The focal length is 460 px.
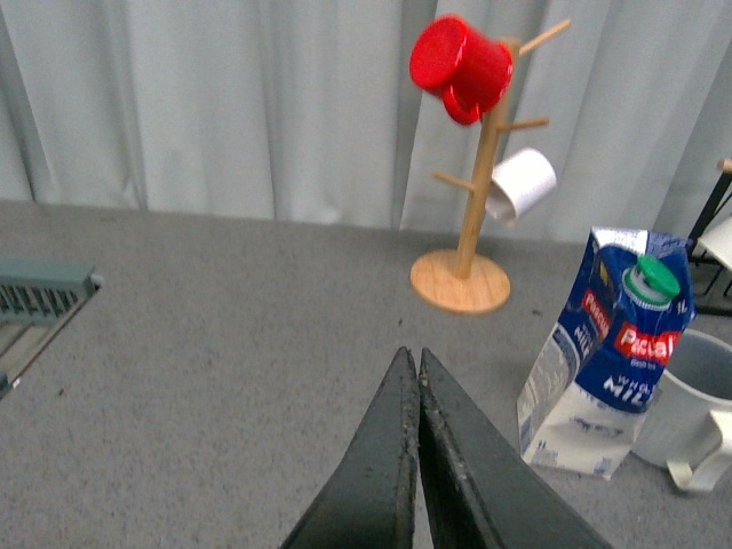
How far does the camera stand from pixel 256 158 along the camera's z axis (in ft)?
2.164

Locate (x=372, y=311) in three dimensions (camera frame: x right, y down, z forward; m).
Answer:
(0.008, 0.036, 0.546)

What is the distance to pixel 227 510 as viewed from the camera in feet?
1.123

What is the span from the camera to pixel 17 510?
0.334m

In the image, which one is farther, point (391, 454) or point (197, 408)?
point (197, 408)

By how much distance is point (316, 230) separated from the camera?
695mm

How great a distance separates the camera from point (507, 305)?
0.571 m

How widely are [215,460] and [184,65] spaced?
0.496 m

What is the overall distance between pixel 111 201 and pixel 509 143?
0.606 meters

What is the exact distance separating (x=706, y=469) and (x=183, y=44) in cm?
70.6

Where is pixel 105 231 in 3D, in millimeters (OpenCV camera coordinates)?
(-377, -73, 659)

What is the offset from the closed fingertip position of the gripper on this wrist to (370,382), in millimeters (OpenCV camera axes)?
(-6, 82, 353)

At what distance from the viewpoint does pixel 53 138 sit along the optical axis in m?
0.657

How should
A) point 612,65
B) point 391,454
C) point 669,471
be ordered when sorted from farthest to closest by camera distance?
point 612,65
point 669,471
point 391,454

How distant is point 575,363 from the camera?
1.136ft

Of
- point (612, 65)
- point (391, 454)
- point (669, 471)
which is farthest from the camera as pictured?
point (612, 65)

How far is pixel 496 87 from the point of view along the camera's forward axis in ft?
1.358

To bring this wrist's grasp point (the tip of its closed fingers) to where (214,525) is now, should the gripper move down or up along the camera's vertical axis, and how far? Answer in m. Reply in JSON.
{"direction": "down", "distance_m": 0.161}

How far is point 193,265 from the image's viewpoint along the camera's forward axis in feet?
1.976

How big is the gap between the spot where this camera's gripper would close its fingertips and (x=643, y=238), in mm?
280

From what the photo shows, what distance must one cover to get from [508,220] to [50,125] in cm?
64.6

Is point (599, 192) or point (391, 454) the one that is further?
point (599, 192)

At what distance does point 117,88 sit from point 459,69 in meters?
0.498

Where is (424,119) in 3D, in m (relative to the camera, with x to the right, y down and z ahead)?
(0.078, -0.212, 0.595)

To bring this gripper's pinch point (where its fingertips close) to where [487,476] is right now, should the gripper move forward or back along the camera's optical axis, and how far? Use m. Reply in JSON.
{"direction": "back", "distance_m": 0.037}

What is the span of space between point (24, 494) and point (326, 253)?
41.6 cm
